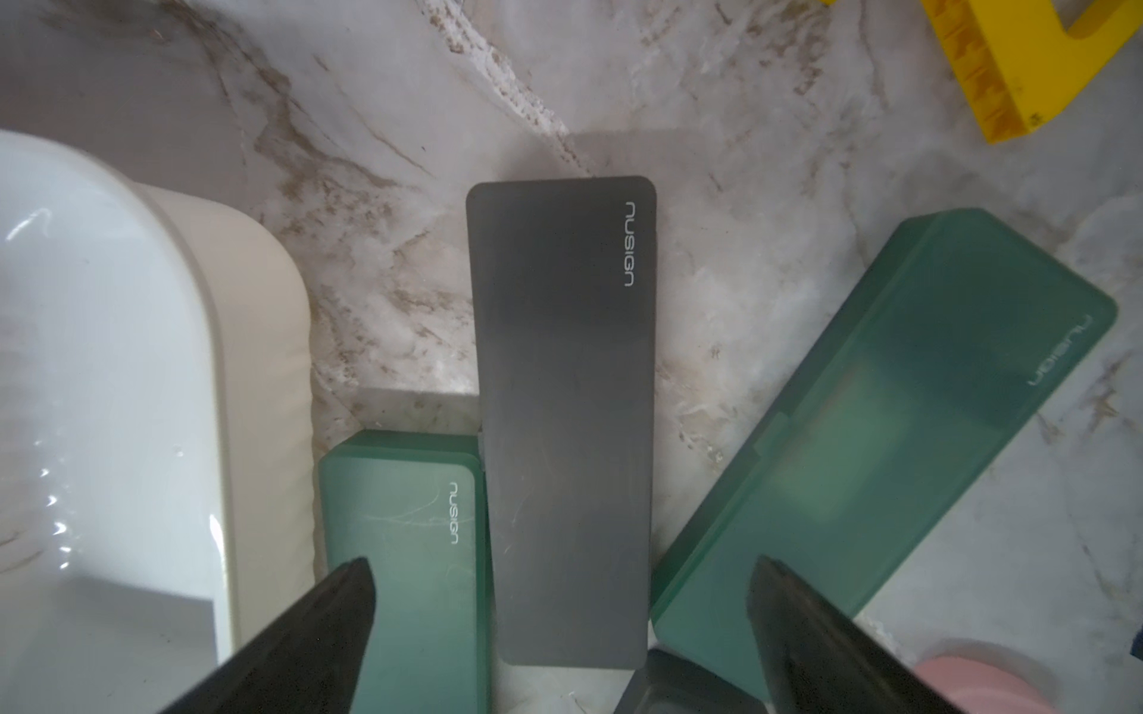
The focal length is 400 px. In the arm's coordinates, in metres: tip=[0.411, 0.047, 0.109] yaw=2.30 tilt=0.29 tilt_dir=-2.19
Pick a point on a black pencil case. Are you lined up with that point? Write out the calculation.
Black pencil case: pixel (564, 420)
Spot straight below the gripper: (577, 454)
Offset right in the image: about -0.005 m
Offset up in the image: about 0.014 m
Image right, in the arm's axes = (cos(yaw), sin(yaw)) = (cos(2.30), sin(2.30)) = (-0.666, 0.746)
Image up, in the arm's axes = (-sin(yaw), cos(yaw)) = (-0.746, -0.666)
Move = offset right * image right + offset up * image up = -0.005 * (-0.666, 0.746) + 0.014 * (-0.746, -0.666) = (-0.007, -0.013) m
New position = tip + move = (0.411, 0.047) + (-0.007, -0.013) = (0.404, 0.034) m
Distance to move = sqrt((-0.007)^2 + (-0.013)^2) = 0.015 m
Lined up (within 0.02 m)? 0.015 < 0.02, so yes
